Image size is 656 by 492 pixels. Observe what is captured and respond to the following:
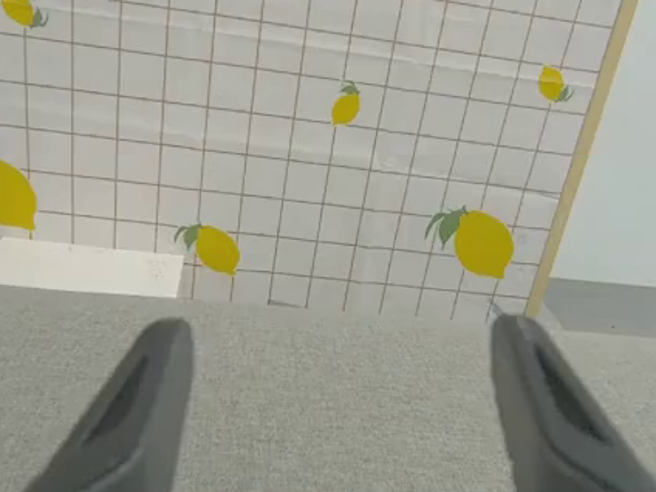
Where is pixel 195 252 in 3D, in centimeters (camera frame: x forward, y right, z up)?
(91.6, -16.1, -0.8)

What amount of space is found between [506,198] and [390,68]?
213 millimetres

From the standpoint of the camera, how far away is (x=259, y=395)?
0.340m

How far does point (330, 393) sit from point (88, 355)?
11.5cm

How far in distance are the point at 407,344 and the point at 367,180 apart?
0.509 meters

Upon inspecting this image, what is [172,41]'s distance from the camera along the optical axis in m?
0.807

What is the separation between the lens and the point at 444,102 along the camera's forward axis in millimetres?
862

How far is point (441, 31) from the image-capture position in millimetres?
829

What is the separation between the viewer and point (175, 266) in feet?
2.922

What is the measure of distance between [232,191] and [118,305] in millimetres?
490

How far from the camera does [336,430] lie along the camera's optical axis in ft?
1.066

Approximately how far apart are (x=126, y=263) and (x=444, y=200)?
0.381m

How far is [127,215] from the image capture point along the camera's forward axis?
0.886 meters

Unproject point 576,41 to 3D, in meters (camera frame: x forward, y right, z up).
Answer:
(0.847, 0.268, 0.223)

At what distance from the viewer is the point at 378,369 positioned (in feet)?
1.238

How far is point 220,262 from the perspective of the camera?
925 millimetres

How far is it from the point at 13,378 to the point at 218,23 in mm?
557

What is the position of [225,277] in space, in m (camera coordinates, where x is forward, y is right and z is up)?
(0.932, -0.128, -0.038)
